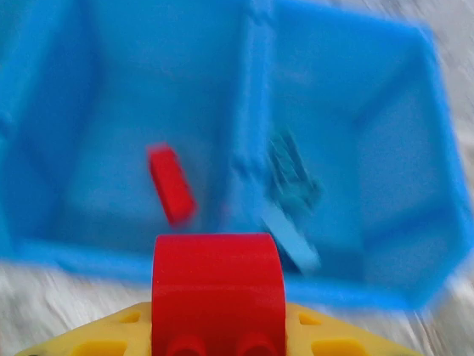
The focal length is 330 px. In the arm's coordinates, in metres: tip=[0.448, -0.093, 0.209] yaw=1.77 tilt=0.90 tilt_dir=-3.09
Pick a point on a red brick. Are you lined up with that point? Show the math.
Red brick: pixel (217, 309)
Spot straight below the gripper: (217, 323)
Gap right in the picture ≈ -0.004 m
Gap up in the picture ≈ 0.001 m
Picture right, in the arm's axes = (cos(yaw), sin(yaw)) = (cos(1.77), sin(1.77)) = (-0.198, 0.980)
Picture up, in the arm's axes = (-sin(yaw), cos(yaw)) = (-0.980, -0.198)
Move = gap right × picture right + gap up × picture up = -0.004 × (-0.198, 0.980) + 0.001 × (-0.980, -0.198) = (0.000, -0.004) m
New position = tip + move = (0.448, -0.093) + (0.000, -0.004) = (0.448, -0.097) m
Distance to move = √(0.000² + (-0.004)²) = 0.004 m
Lined up (within 0.02 m)? 0.004 < 0.02, so yes
